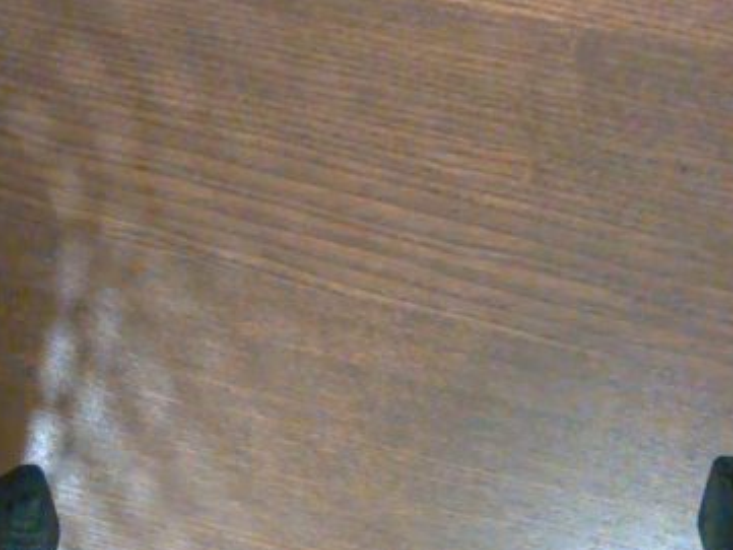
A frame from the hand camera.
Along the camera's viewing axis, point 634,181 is 218 mm out.
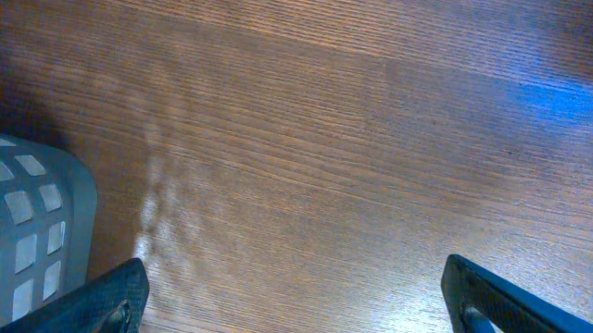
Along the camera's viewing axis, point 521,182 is 218 mm out.
